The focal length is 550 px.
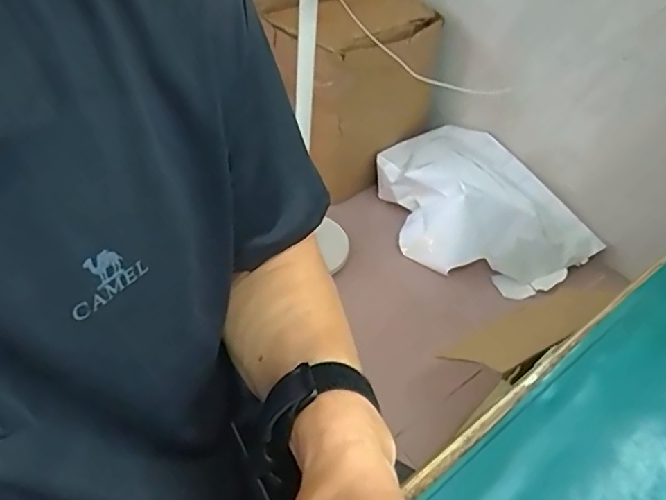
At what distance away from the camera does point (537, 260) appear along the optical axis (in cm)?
149.6

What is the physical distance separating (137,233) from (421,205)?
1475mm

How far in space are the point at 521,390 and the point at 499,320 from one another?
122.7cm

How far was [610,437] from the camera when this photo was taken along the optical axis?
362 mm

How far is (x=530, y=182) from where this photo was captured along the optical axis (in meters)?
1.647

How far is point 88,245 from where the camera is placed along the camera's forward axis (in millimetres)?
224

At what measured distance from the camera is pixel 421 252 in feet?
5.204

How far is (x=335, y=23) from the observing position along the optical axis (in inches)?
56.53

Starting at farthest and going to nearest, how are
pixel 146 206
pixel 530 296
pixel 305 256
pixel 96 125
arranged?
pixel 530 296 > pixel 305 256 > pixel 146 206 > pixel 96 125

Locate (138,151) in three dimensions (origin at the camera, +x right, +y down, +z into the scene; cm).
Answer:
(-8.3, -4.2, 23.4)

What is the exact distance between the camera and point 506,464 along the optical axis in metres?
0.352

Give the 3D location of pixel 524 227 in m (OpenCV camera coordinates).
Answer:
(0.541, -0.063, 1.538)

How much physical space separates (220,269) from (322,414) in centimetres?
9.9

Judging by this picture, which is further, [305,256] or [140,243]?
[305,256]

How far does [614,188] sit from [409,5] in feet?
2.714

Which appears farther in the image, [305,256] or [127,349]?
[305,256]

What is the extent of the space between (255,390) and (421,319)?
1308 millimetres

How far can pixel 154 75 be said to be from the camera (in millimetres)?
230

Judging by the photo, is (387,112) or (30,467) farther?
(387,112)

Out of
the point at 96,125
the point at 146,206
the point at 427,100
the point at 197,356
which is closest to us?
the point at 96,125

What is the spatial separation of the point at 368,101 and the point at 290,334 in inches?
53.43

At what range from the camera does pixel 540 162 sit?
184.8 cm

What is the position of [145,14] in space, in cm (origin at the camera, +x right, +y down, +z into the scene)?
(-7.5, -9.4, 21.9)
